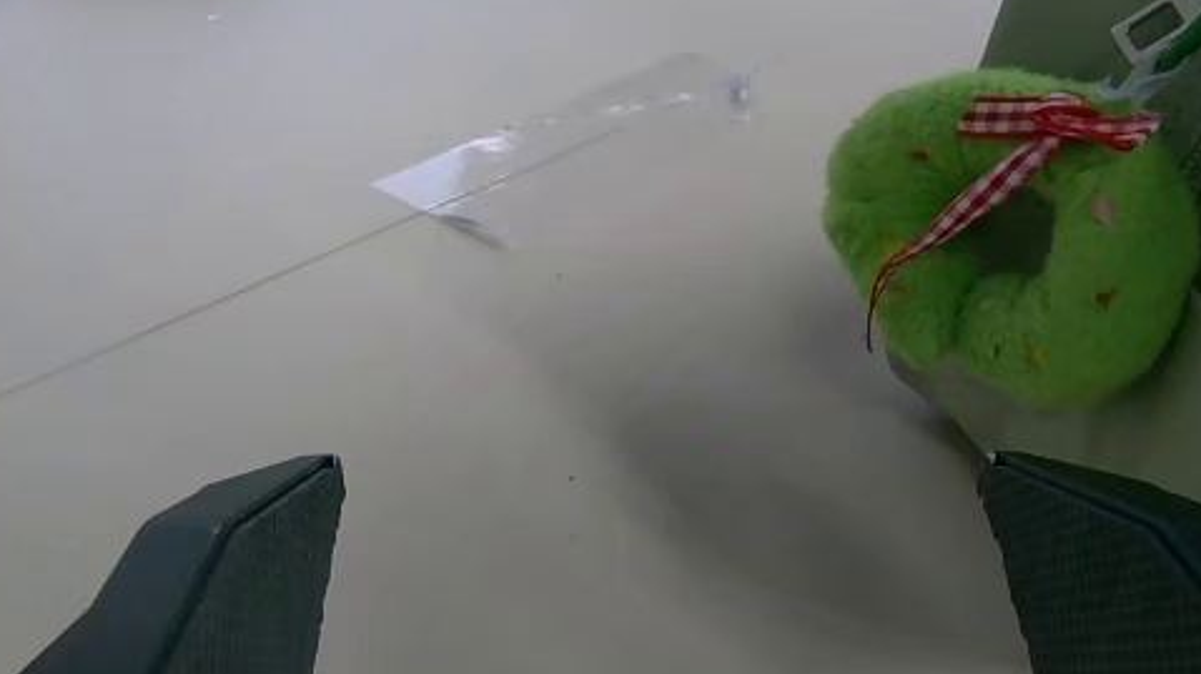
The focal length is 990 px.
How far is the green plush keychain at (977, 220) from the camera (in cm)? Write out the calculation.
Physical size ≈ 6.9 cm
Opposite edges: (827, 177), (1188, 282)
Size in pixels = √((1188 - 827)² + (282 - 177)²) = 376 px
Distance from the camera = focal length · physical size / size in pixels = 990 · 6.9 / 376 = 18.2 cm
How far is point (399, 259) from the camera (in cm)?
27.7
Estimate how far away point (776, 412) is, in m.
0.24
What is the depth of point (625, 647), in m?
0.18
